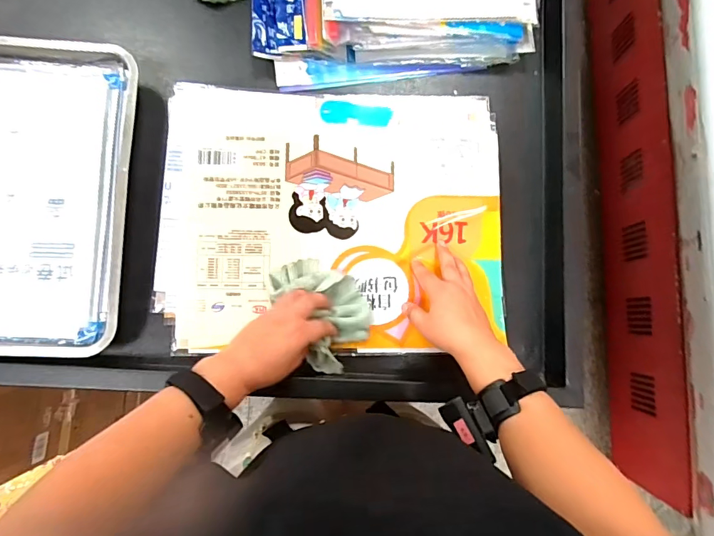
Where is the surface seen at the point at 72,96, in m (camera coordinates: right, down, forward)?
(-0.359, -0.216, 0.547)

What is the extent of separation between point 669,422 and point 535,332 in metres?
0.714

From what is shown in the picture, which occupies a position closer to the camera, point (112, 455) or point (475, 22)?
point (112, 455)

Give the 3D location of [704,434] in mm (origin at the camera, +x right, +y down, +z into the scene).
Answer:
(638, 305, 793)

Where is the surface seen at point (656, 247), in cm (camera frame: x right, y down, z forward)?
(72.7, -4.9, 105.2)

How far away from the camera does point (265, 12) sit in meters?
0.578

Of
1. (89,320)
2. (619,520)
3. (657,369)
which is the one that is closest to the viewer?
(619,520)

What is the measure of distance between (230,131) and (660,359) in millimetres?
1108

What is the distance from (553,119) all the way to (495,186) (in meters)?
0.139

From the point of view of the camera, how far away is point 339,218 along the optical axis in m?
0.581

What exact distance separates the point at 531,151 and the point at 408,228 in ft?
0.697

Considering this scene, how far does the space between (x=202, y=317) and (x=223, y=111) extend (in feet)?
0.914

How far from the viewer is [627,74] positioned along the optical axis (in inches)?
46.89

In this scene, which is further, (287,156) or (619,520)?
(287,156)

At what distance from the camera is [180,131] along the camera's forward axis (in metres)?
0.580

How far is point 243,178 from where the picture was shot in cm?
57.3

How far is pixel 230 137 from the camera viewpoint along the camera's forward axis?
0.581 meters

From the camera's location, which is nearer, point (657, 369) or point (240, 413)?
point (657, 369)

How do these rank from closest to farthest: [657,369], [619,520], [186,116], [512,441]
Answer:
[619,520]
[512,441]
[186,116]
[657,369]

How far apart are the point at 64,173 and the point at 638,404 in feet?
4.395

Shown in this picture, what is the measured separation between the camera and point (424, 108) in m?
0.605

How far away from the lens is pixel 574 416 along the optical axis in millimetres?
1304

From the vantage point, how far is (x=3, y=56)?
540 millimetres
